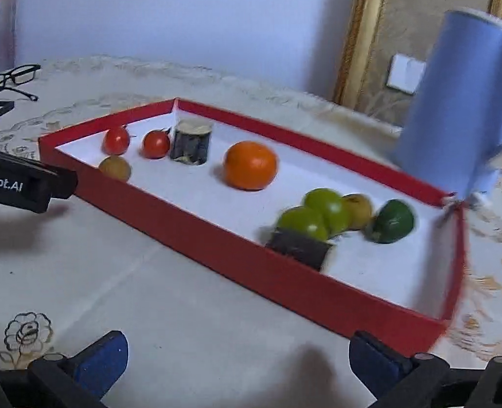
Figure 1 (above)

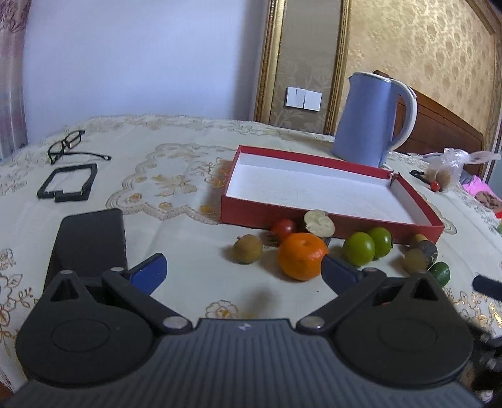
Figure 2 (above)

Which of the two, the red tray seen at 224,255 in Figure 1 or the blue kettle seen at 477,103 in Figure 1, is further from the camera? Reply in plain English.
Probably the blue kettle.
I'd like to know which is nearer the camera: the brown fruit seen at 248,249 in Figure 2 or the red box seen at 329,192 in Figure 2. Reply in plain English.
That would be the brown fruit.
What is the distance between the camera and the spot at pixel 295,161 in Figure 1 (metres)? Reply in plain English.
About 0.358 m from the camera.
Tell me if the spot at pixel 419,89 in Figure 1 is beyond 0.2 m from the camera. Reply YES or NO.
YES.
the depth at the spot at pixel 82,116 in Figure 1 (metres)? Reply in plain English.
Depth: 0.411 m.
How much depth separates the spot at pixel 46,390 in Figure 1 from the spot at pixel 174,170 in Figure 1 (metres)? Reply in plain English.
About 0.247 m further away.
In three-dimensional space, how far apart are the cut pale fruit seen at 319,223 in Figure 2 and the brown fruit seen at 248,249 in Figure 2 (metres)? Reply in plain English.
Around 0.077 m, point to point.
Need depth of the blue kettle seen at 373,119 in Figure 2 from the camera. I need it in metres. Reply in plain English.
Approximately 0.463 m.
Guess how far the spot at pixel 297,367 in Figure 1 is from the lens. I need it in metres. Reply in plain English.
Roughly 0.158 m from the viewpoint.
